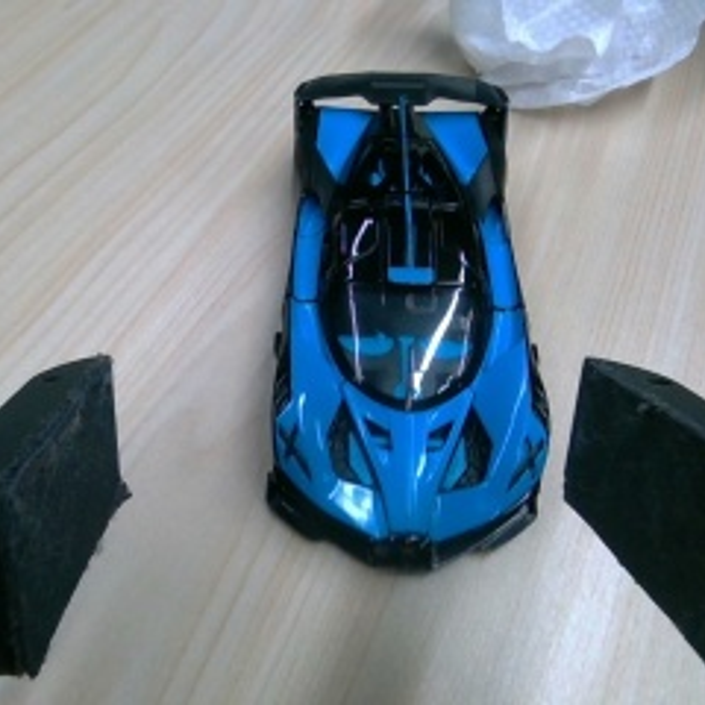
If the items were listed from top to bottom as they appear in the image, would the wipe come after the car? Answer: no
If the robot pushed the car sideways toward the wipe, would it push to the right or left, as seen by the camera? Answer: right
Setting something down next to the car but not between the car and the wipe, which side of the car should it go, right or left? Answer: left
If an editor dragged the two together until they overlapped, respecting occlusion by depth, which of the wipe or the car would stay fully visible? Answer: the car
